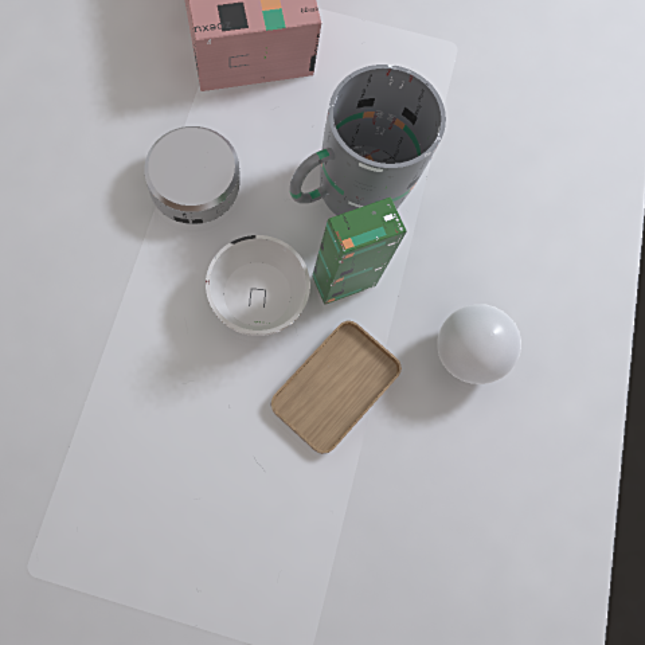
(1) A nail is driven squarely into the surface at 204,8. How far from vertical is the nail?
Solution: 0 deg
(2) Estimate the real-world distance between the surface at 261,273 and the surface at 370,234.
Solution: 14.1 cm
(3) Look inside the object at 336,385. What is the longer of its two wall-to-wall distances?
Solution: 10.2 cm
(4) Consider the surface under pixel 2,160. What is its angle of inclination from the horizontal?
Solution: 0 deg
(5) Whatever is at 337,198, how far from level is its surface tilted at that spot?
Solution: 86 deg
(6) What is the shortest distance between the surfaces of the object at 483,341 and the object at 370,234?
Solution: 6.5 cm
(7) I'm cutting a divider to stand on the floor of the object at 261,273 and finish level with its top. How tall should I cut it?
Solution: 2.8 cm
